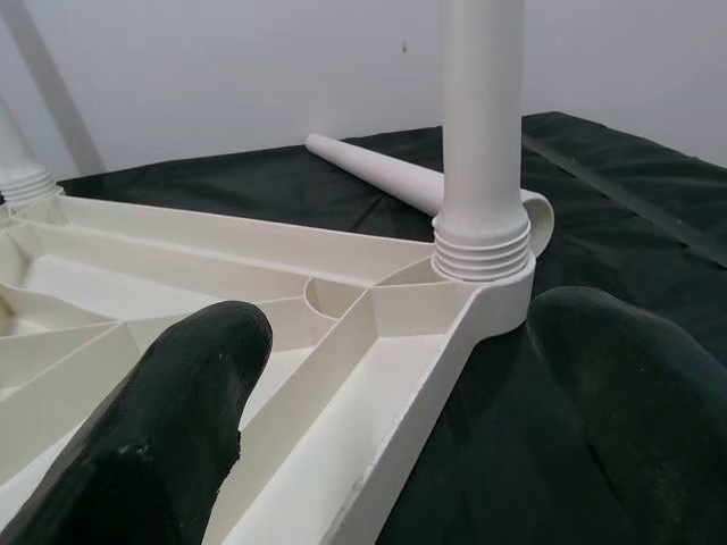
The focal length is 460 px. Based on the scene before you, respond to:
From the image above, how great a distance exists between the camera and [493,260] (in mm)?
232

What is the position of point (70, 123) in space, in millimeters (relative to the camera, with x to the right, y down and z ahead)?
(-370, -182, 578)

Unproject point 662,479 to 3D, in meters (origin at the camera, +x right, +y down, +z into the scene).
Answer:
(0.044, 0.031, 0.067)

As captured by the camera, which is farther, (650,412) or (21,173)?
(21,173)

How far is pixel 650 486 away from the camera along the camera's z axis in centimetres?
6.9

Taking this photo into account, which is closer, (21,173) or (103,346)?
(103,346)

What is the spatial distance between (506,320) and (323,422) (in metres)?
0.110

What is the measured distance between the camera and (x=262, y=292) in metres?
0.298

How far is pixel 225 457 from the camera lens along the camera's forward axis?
79 millimetres

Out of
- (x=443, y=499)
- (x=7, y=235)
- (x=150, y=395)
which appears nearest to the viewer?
(x=150, y=395)

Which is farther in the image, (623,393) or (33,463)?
(33,463)

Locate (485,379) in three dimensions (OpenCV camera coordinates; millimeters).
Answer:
(61, 57, 229)

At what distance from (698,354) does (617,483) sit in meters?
0.026

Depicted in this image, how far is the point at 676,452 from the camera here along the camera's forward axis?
64mm

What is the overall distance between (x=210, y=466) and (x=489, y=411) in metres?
0.166

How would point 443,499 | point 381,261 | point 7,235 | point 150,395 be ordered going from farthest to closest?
point 7,235
point 381,261
point 443,499
point 150,395

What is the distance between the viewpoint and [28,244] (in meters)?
0.444

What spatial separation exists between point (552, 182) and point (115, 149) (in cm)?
53.7

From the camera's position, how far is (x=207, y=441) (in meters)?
0.071

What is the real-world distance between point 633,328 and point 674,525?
0.092 ft

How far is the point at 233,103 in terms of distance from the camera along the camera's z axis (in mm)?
584

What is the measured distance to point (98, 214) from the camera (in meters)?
0.443

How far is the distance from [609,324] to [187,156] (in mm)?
618
